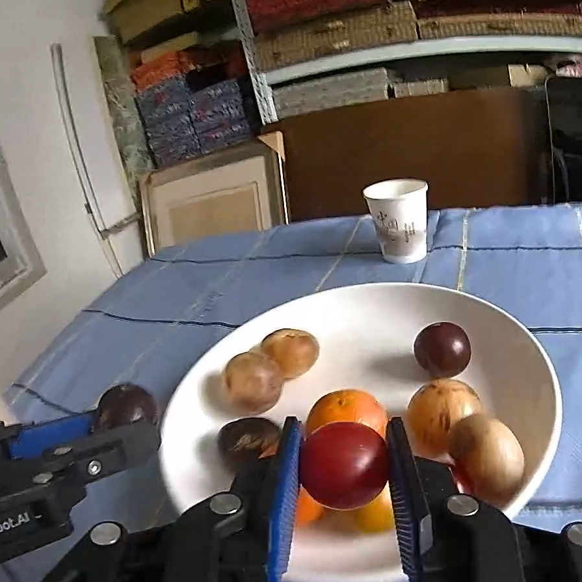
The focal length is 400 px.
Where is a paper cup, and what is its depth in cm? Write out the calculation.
Location: (398, 200)
Opposite edges: (373, 221), (426, 221)
Size in pixels = 426 − 373 = 53 px
True size ≈ 5.9 cm
Distance = focal length × true size / size in pixels = 400 × 5.9 / 53 = 44.5 cm
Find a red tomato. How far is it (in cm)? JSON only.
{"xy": [344, 467], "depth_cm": 10.7}
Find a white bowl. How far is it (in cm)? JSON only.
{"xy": [366, 326], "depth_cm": 34.1}
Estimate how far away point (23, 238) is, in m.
1.05
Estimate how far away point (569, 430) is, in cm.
22.3
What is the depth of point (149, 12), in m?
1.07
